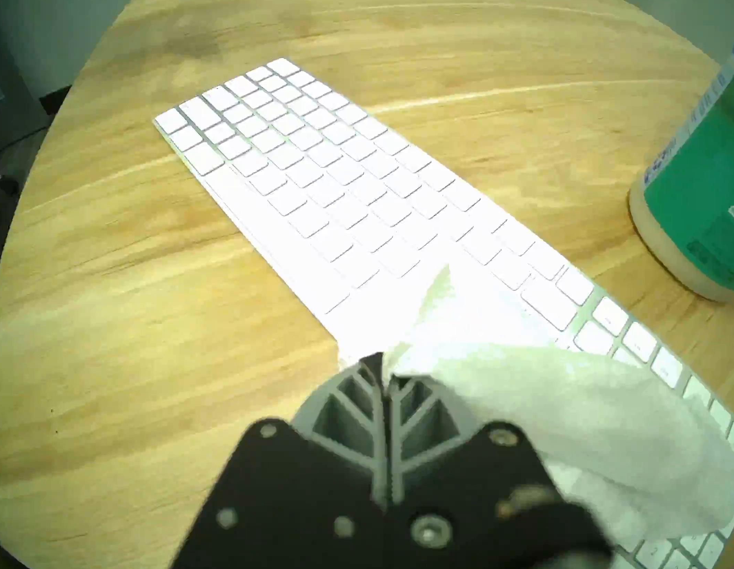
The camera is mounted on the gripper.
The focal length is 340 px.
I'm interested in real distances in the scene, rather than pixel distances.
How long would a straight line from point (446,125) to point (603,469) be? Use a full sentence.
A straight line from point (446,125) to point (603,469) would be 22.0 cm long.
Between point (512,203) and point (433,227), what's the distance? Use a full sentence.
The real-world distance between point (512,203) and point (433,227) is approximately 6.0 cm.
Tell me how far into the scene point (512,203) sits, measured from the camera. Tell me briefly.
The depth of point (512,203) is 19.4 cm.
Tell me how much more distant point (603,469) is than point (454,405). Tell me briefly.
Depth-wise, point (603,469) exceeds point (454,405) by 2.6 cm.
